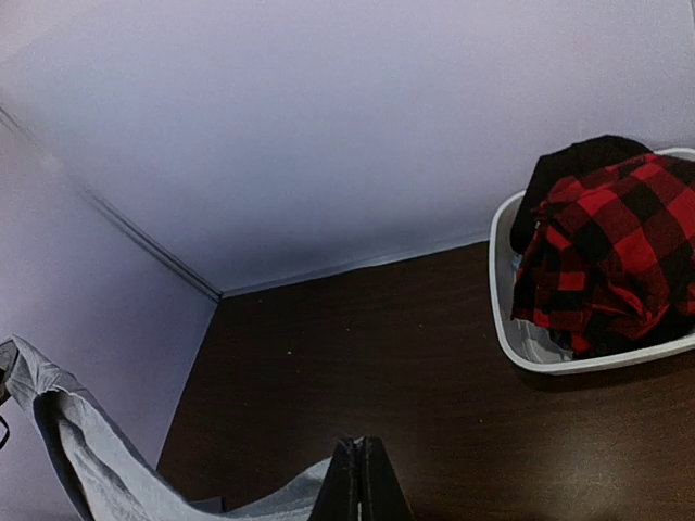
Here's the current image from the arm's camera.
How far away from the viewer does the point at (x=522, y=379) sit?
[A] 65.7 centimeters
[B] 104.1 centimeters
[C] 41.4 centimeters
Answer: [C] 41.4 centimeters
From this vantage point, how far off is the point at (x=232, y=377)?
[A] 51.2 centimeters
[B] 34.8 centimeters
[C] 110.9 centimeters
[D] 75.4 centimeters
Answer: [D] 75.4 centimeters
Estimate how far from the lens the point at (x=239, y=89) is.
[A] 49.0 centimeters
[B] 84.5 centimeters
Answer: [A] 49.0 centimeters
Which one is farther, camera-wise: the point at (x=285, y=350) or the point at (x=282, y=165)?
[A] the point at (x=285, y=350)
[B] the point at (x=282, y=165)
Answer: [A] the point at (x=285, y=350)
distance from camera to the point at (x=433, y=101)?
[A] 195.9 centimeters
[B] 21.4 centimeters
[C] 44.8 centimeters
[D] 93.6 centimeters
Answer: [C] 44.8 centimeters
Is the point at (x=72, y=243) less than 40 centimeters out from the lens?
[A] Yes
[B] No
Answer: [B] No
Judging from the image, how far is the point at (x=522, y=379) from the point at (x=433, y=101)?
[A] 17.6 centimeters
[B] 37.7 centimeters
Answer: [B] 37.7 centimeters
How far are the point at (x=282, y=165) and the point at (x=72, y=243) from each other?
[A] 115.7 centimeters
[B] 59.1 centimeters
Answer: [B] 59.1 centimeters
